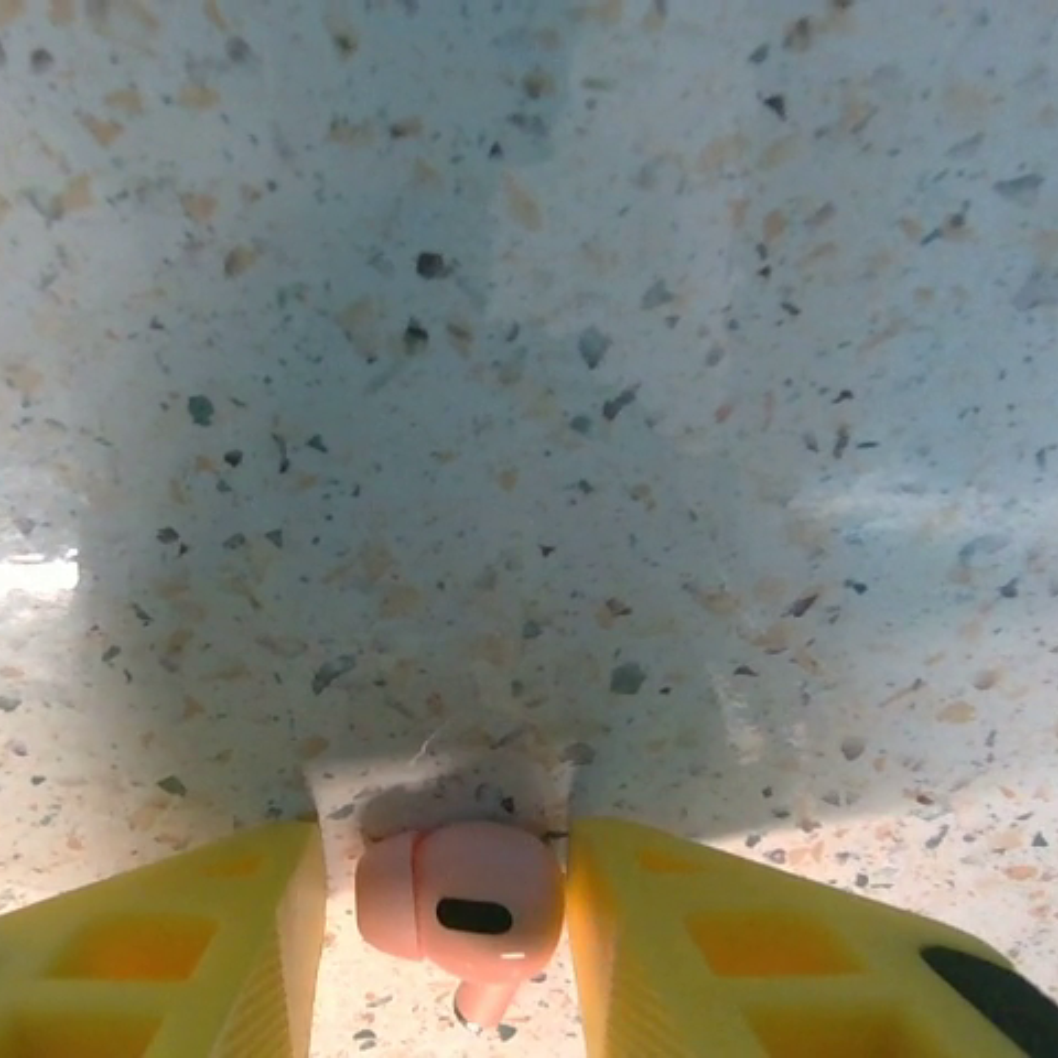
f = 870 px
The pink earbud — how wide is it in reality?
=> Probably around 2.0 cm.
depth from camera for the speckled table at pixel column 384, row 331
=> It's about 6.6 cm away.
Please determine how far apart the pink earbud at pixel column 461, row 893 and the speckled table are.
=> ~5.3 cm
